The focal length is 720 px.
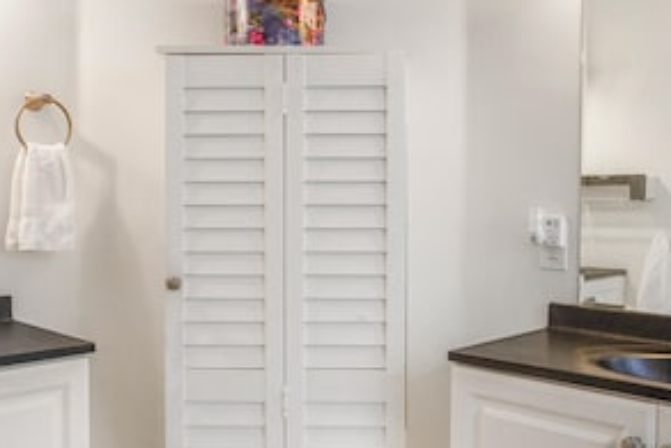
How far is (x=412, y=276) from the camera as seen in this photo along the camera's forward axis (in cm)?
230

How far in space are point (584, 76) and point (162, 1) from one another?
130 cm

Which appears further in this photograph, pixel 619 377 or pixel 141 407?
pixel 141 407

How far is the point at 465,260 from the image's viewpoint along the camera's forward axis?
2.29 m

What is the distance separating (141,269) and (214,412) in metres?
0.56

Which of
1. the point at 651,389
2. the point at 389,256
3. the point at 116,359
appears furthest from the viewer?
the point at 116,359

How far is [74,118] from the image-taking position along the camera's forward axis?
2195 millimetres

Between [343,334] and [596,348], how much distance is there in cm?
65

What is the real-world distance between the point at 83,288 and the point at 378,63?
1151 mm

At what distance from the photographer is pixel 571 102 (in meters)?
2.13

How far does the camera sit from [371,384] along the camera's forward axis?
1.94 m

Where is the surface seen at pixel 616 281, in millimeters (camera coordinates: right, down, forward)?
(779, 156, 2053)

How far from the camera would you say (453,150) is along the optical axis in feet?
7.44

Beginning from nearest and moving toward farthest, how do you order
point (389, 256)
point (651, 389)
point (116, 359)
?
point (651, 389) → point (389, 256) → point (116, 359)

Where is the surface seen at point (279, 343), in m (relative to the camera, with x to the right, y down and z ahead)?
(-0.15, 0.31, 1.92)

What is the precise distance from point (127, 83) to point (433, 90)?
3.14 feet

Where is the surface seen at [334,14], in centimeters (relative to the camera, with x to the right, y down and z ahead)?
(-1, -65, 222)

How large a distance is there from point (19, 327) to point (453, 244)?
1.31 meters

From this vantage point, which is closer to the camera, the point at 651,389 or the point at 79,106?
the point at 651,389

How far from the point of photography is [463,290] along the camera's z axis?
2.29m

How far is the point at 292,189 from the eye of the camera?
1.90 meters

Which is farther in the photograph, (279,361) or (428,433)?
(428,433)

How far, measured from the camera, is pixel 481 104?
2247mm
